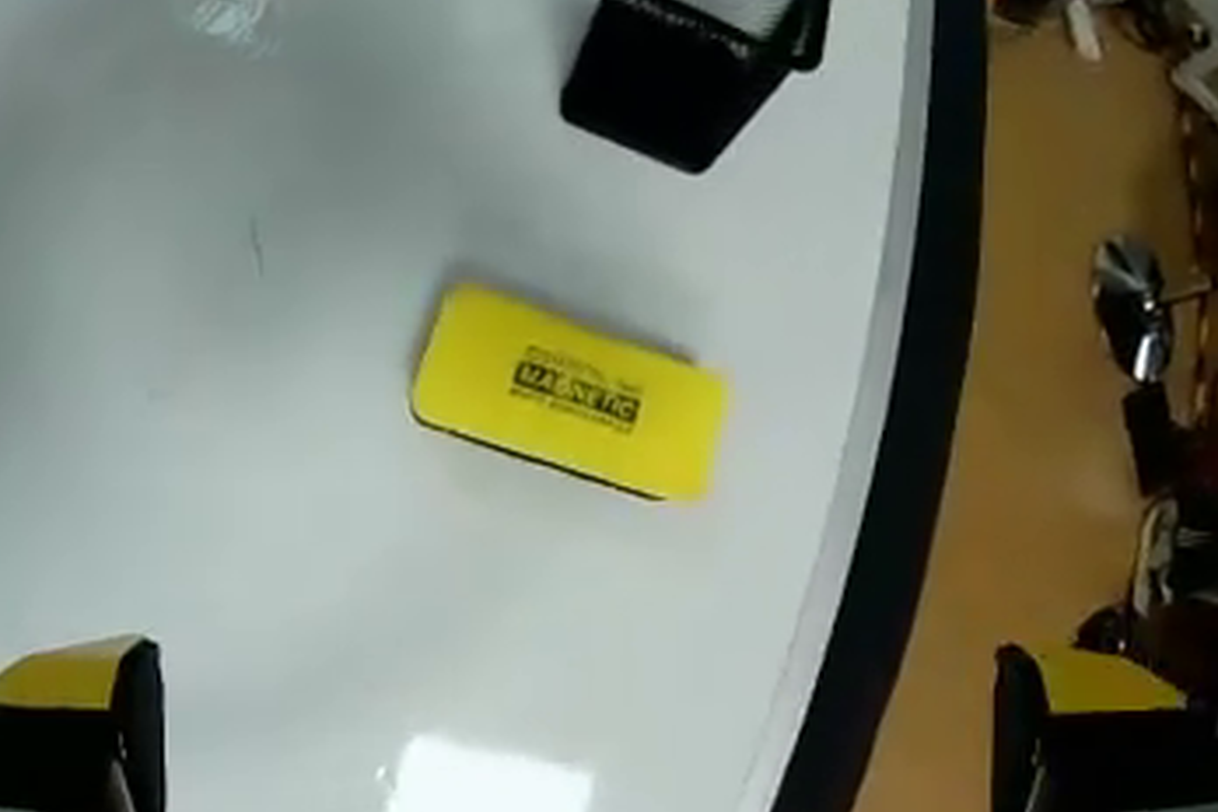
### Give me the width of the eraser, please.
a) 108 mm
b) 49 mm
b

### What's the z-distance of the eraser from the camera?
a) 912 mm
b) 256 mm
c) 483 mm
b

### I need the length of the eraser.
a) 111 mm
b) 331 mm
c) 192 mm
d) 571 mm
a

